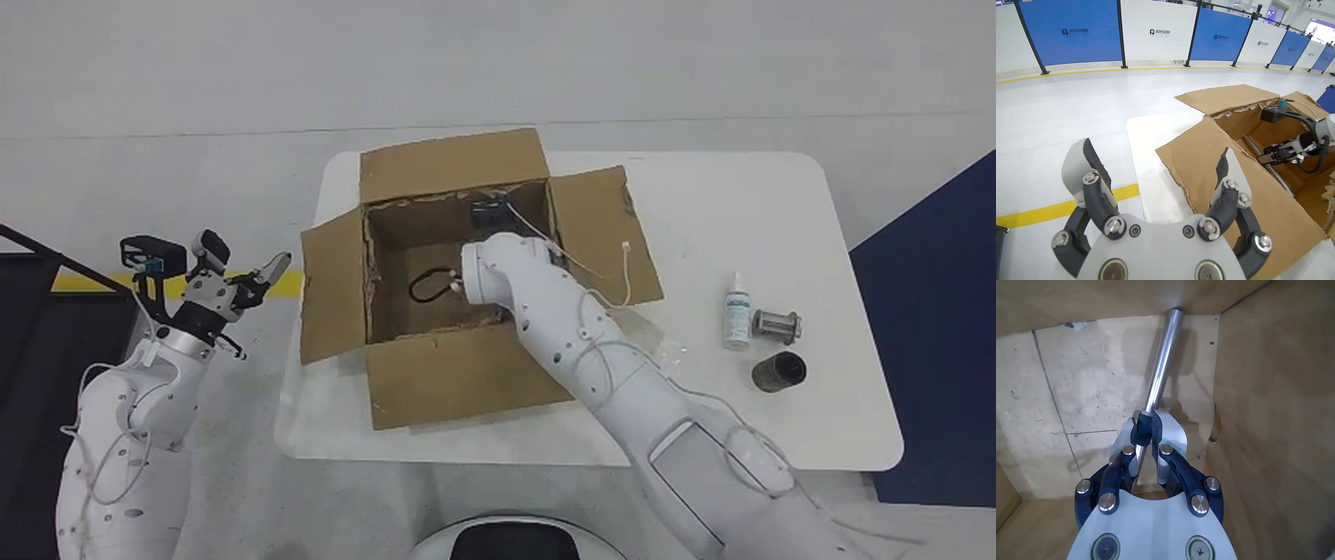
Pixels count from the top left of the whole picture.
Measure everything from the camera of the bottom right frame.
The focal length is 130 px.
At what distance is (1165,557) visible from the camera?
5.0 cm

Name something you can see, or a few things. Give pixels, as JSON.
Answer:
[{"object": "side wall", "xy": [1260, 386]}, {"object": "shiny metal rod", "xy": [1162, 359]}]

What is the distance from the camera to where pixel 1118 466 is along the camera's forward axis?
79 millimetres

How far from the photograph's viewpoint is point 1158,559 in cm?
4.9
